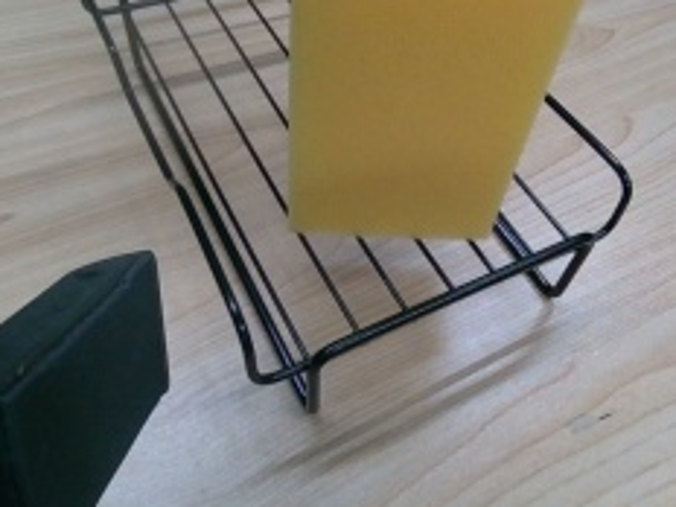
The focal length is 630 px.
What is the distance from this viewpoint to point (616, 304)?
0.250 metres

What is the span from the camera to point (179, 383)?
22.0 centimetres

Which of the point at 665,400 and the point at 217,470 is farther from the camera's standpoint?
the point at 665,400

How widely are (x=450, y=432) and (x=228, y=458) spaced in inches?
2.92

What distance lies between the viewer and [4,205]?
259 millimetres

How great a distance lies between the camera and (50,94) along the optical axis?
297 mm

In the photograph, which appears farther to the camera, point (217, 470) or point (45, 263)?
point (45, 263)

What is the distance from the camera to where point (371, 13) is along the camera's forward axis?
0.148 m

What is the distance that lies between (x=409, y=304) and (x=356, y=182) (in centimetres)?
6.9

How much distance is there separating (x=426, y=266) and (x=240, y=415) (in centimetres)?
9.3

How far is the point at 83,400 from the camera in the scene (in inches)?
2.86

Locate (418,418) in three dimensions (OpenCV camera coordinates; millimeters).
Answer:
(28, 57, 218)

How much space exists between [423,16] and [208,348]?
137mm

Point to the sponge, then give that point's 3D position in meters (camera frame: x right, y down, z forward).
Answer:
(429,56), at (0.023, -0.049, 0.157)

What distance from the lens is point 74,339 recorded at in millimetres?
71

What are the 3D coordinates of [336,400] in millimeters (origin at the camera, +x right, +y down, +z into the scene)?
(0, 51, 220)

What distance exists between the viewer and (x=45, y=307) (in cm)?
7.7

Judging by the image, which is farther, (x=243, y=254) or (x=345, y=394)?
(x=243, y=254)
